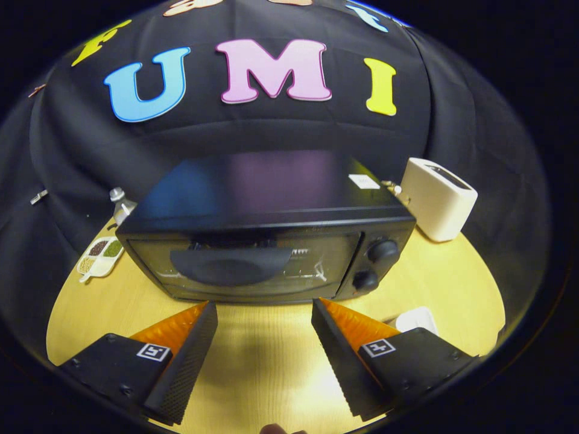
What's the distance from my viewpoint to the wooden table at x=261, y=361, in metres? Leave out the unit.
0.199
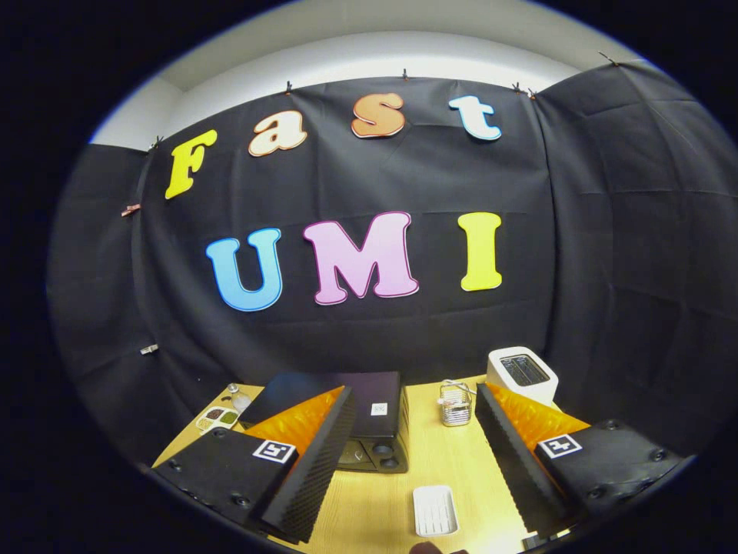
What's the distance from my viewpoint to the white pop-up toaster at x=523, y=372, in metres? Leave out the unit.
0.441
